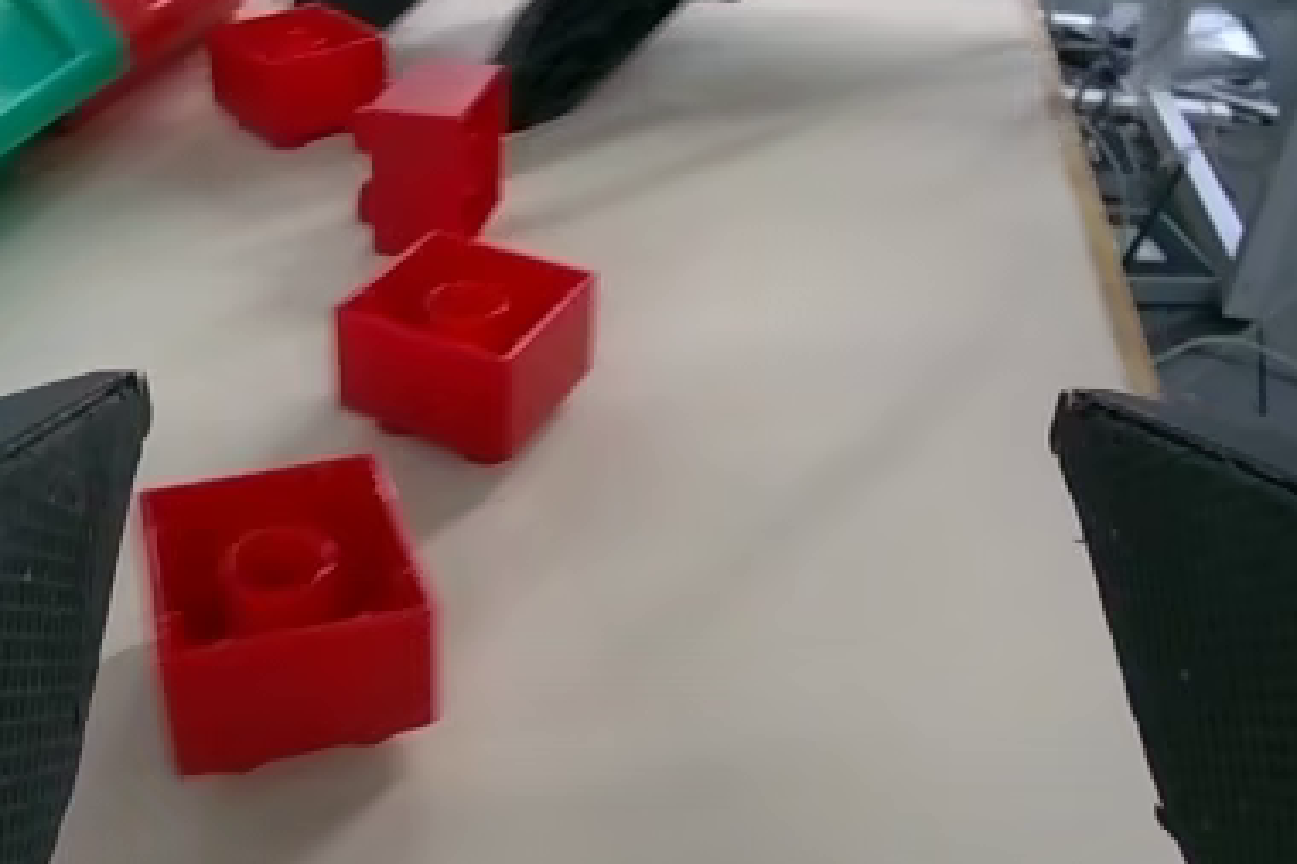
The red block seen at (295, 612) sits 15 cm from the camera.
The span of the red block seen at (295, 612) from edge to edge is 3 cm.
